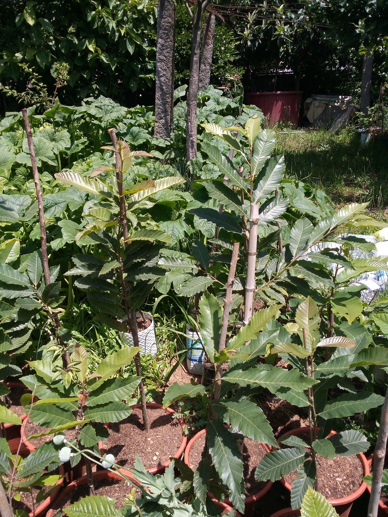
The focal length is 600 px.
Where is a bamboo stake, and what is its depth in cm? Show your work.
Pixel: (124, 284)
Endpoints: (112, 129), (147, 430)
Span in pixels = √((147 − 112)² + (430 − 129)²) = 303 px
True span ≈ 92.1 cm
Depth = focal length × true span / span in pixels = 600 × 92.1 / 303 = 182.4 cm
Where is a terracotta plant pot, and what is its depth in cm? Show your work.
Pixel: (165, 463)
Endpoints: (101, 455), (184, 426)
Span in pixels = √((184 − 101)² + (455 − 426)²) = 88 px
True span ≈ 28.1 cm
Depth = focal length × true span / span in pixels = 600 × 28.1 / 88 = 191.6 cm
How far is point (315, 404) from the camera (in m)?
1.69
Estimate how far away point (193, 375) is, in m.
2.45
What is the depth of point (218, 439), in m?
1.54
